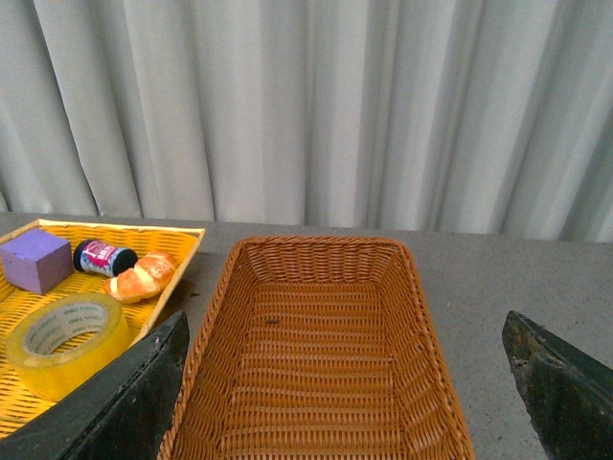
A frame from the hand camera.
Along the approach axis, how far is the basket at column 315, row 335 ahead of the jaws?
about 26.2 centimeters
